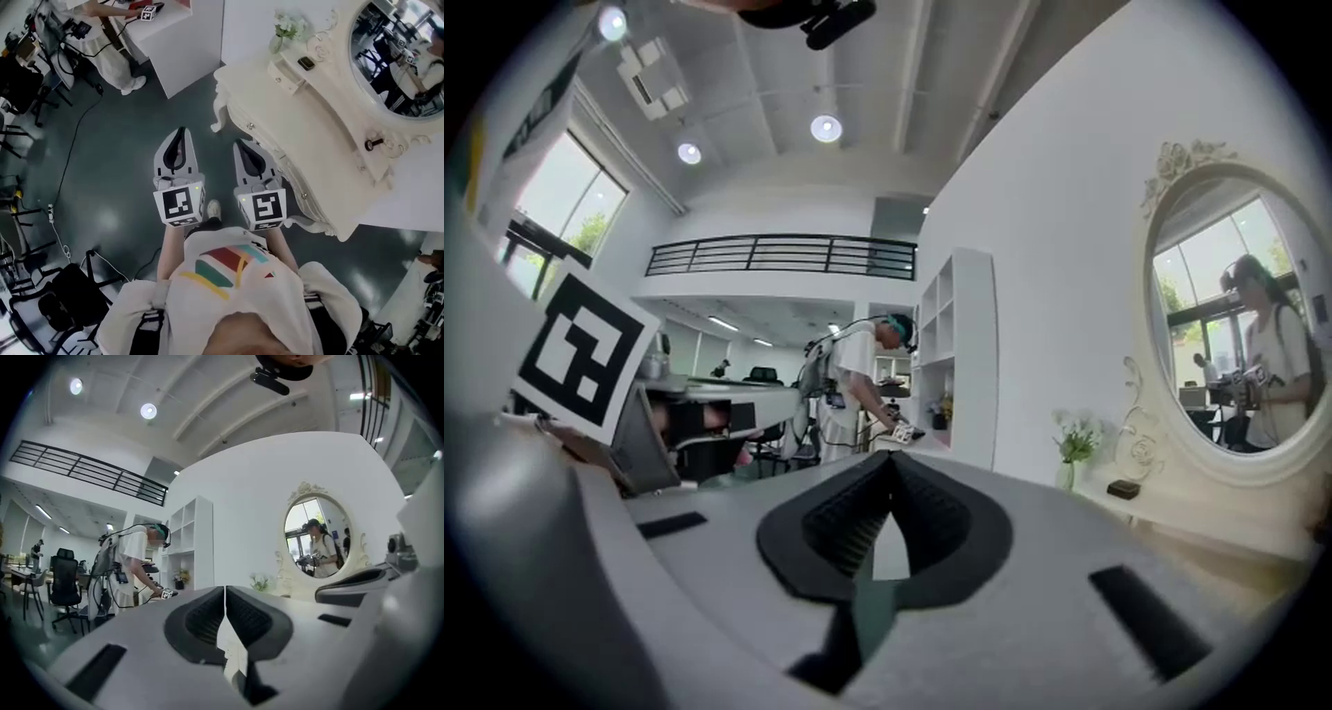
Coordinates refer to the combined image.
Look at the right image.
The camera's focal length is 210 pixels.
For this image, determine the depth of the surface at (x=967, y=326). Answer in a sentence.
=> From where the picture was taken, the surface at (x=967, y=326) is about 106.4 cm away.
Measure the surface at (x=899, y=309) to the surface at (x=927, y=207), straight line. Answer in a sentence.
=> The straight-line distance between the surface at (x=899, y=309) and the surface at (x=927, y=207) is 272.9 cm.
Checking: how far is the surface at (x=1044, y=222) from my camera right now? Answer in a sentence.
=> The z-distance from the camera to the surface at (x=1044, y=222) is 69.3 cm.
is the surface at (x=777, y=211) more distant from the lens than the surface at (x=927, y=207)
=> no
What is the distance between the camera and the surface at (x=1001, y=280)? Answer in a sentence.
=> The surface at (x=1001, y=280) lies at roughly 105.5 cm from the camera.
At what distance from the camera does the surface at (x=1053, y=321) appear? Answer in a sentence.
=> The surface at (x=1053, y=321) has a depth from the camera of 67.2 cm.
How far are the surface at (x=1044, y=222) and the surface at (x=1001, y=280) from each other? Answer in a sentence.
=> The surface at (x=1044, y=222) and the surface at (x=1001, y=280) sit about 39.8 cm from each other.
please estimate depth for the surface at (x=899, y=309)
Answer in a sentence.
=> Seen from the camera, the surface at (x=899, y=309) lies at a depth of 352.7 cm.
